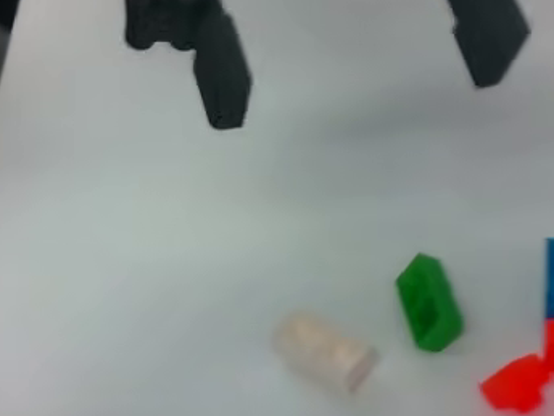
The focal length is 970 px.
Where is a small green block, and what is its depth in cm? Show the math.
Position in the image: (424, 289)
Endpoints: (413, 260), (445, 348)
Apparent span = √((445 - 413)² + (348 - 260)²) = 94 px
Physical span ≈ 3.3 cm
Distance from the camera = focal length × physical span / apparent span = 970 × 3.3 / 94 = 34.1 cm
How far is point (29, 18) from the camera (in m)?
0.529
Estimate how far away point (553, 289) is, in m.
0.332
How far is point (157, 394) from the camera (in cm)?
34.0
